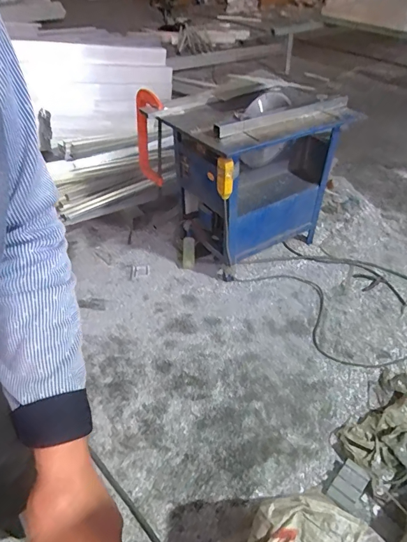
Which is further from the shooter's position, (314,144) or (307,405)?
(314,144)

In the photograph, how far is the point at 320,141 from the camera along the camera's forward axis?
1.589 meters

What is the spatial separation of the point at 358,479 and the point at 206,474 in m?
0.423

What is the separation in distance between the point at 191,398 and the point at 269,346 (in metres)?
0.357

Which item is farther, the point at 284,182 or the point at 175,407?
the point at 284,182

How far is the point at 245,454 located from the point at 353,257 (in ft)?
3.261

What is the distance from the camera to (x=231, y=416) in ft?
4.099

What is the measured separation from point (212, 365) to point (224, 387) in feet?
0.304

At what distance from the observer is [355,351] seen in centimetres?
142.9

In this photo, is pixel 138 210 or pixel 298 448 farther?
pixel 138 210

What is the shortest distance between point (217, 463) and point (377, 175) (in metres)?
1.786

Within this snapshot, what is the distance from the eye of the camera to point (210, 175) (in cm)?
143.5

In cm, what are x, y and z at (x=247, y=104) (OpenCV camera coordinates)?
(16.9, -63.6, 150.0)

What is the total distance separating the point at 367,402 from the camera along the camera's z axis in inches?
50.40

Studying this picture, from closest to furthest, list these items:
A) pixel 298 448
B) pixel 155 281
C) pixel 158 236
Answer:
pixel 298 448 < pixel 155 281 < pixel 158 236

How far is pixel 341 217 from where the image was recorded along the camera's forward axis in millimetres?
1958

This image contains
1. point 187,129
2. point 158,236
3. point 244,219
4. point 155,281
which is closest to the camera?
point 187,129

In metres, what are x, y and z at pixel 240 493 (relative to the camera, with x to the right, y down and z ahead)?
(0.101, 0.613, 1.080)

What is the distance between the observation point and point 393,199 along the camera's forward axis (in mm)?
2086

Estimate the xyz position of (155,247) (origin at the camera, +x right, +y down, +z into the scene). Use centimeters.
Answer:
(-22.1, -11.1, 183.2)

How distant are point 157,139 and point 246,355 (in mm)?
925

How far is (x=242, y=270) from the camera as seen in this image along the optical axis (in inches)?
67.34

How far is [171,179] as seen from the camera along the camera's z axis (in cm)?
173.4
